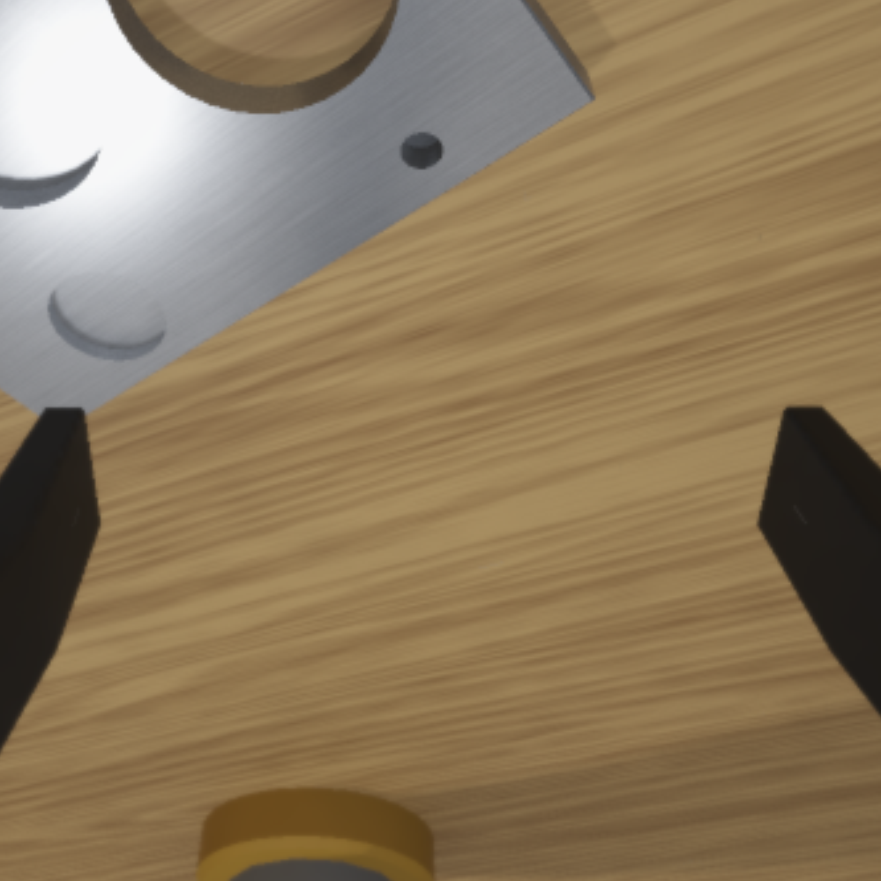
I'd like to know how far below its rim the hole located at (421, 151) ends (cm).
0.7
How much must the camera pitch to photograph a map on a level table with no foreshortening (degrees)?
48
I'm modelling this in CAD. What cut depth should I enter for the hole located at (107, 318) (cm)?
0.3
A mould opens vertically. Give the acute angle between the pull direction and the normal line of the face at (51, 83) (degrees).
0
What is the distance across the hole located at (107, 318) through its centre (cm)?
2.3
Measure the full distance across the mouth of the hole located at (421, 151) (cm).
0.7
